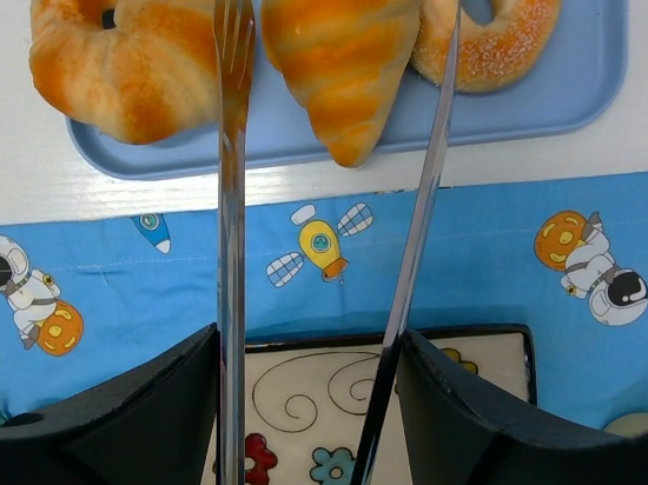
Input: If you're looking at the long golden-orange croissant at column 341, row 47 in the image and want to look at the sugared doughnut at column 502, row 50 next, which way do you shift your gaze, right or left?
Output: Right.
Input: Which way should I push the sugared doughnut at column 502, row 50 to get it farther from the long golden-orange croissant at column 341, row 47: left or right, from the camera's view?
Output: Right.
